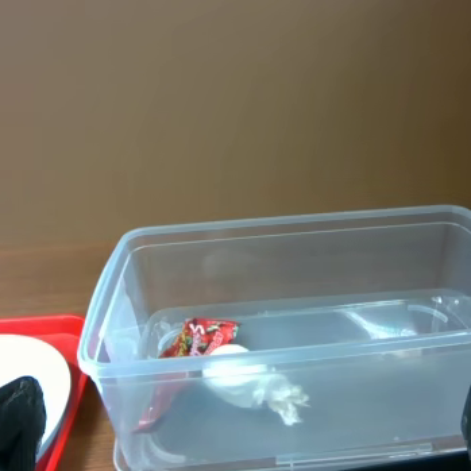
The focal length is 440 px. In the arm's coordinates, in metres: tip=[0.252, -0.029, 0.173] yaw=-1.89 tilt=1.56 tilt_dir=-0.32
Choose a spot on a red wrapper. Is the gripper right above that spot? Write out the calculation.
Red wrapper: at (208, 334)
Going straight down, the gripper lands: below the image
Error right in the image ≈ -0.048 m
Error up in the image ≈ 0.246 m
Image right, in the arm's axes = (cos(yaw), sin(yaw)) = (cos(-1.89), sin(-1.89)) = (-0.314, -0.949)
Image up, in the arm's axes = (-sin(yaw), cos(yaw)) = (0.949, -0.314)
Move = error right × image right + error up × image up = -0.048 × (-0.314, -0.949) + 0.246 × (0.949, -0.314) = (0.249, -0.032) m
Target = tip + move = (0.252, -0.029) + (0.249, -0.032) = (0.501, -0.061) m
Length of the move = √(0.249² + (-0.032)²) = 0.251 m
Lined up (within 0.02 m)? 0.251 ≥ 0.02, so no
